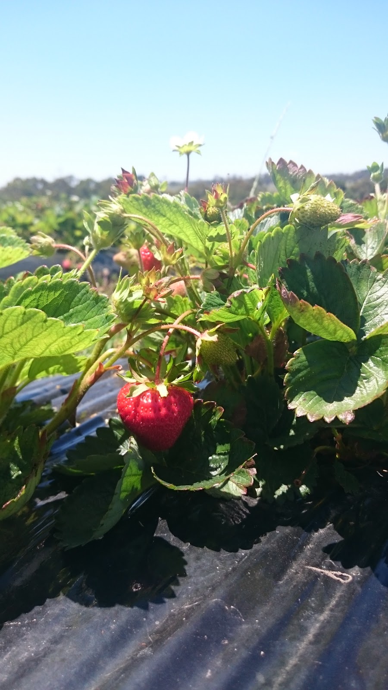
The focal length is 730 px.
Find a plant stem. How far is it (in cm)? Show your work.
Location: (82, 387)
Opposite edges: (45, 433), (128, 333)
Size in pixels = √((128 − 45)² + (433 − 333)²) = 130 px
Actual size ≈ 7.2 cm
Depth = focal length × actual size ÷ size in pixels = 730 × 7.2 ÷ 130 = 40.4 cm
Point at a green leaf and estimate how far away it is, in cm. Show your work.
Location: (204, 452)
Opposite edges: (165, 486), (233, 427)
Size in pixels = √((233 − 165)² + (486 − 427)²) = 90 px
Actual size ≈ 4.4 cm
Depth = focal length × actual size ÷ size in pixels = 730 × 4.4 ÷ 90 = 35.7 cm
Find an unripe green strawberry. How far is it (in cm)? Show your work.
Location: (316, 211)
Opposite edges: (293, 210), (340, 212)
Size in pixels = √((340 − 293)² + (212 − 210)²) = 47 px
Actual size ≈ 2.2 cm
Depth = focal length × actual size ÷ size in pixels = 730 × 2.2 ÷ 47 = 34.2 cm
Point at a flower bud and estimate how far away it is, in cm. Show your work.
Location: (105, 225)
Opposite edges: (95, 248), (115, 203)
Size in pixels = √((115 − 95)² + (248 − 203)²) = 49 px
Actual size ≈ 2.6 cm
Depth = focal length × actual size ÷ size in pixels = 730 × 2.6 ÷ 49 = 38.7 cm
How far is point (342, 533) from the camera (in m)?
0.35
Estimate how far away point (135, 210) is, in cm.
36.7
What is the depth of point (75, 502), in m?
0.36
